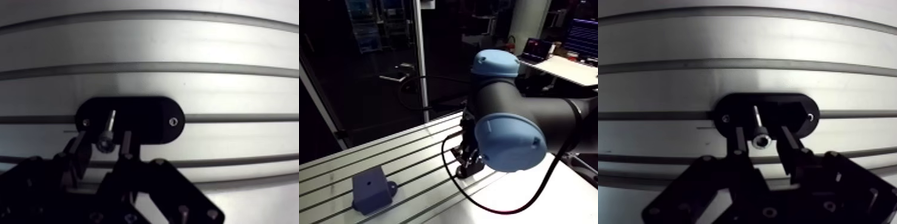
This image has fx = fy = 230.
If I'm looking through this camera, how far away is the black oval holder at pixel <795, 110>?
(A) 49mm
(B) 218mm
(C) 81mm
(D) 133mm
B
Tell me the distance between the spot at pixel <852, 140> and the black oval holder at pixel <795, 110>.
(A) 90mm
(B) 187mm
A
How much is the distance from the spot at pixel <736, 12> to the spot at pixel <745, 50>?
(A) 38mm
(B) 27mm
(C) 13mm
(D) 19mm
A
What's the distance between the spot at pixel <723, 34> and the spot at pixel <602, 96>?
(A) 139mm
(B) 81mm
A
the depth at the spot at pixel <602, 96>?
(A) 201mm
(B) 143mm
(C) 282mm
A
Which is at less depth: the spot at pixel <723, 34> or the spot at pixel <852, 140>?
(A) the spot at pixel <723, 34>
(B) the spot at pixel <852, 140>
A
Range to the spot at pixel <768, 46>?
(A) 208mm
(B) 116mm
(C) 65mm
A
